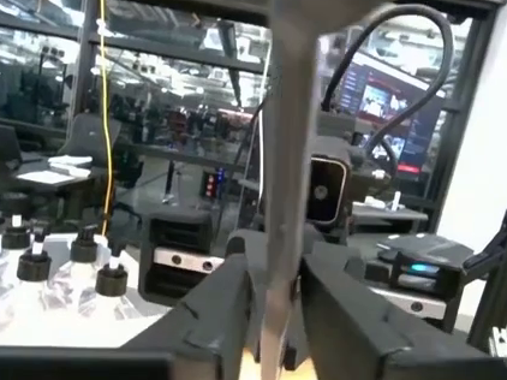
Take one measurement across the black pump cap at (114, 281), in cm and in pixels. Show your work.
Physical size ≈ 3.0 cm
Endpoints: (96, 281), (126, 281)
Size in the image = 126 − 96 = 30 px
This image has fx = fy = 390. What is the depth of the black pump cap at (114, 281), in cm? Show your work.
Distance = focal length × physical size / size in the image = 390 × 3.0 / 30 = 39.0 cm
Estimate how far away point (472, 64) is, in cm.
316.0
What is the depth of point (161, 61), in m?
3.560
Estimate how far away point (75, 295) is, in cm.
40.4
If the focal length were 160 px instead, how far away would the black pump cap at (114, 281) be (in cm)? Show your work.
Distance = focal length × physical size / size in the image = 160 × 3.0 / 30 = 16.0 cm
